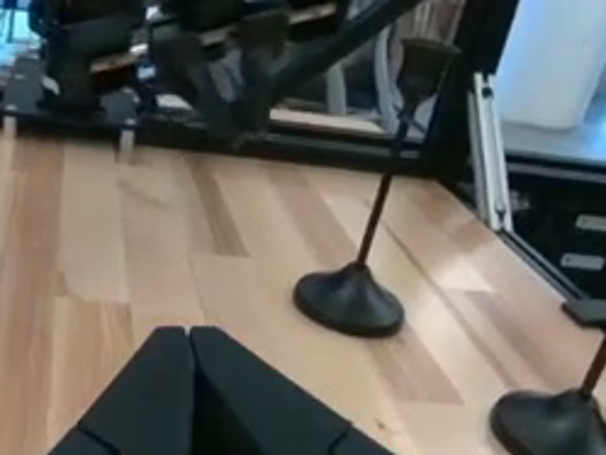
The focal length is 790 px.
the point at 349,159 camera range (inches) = 32.6
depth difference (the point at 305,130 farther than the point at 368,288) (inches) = 12.2
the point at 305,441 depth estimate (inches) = 2.9
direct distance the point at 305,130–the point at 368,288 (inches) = 13.5
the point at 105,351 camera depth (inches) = 16.8
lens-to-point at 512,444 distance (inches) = 17.4
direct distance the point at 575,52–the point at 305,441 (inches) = 182.8
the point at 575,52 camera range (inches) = 174.2
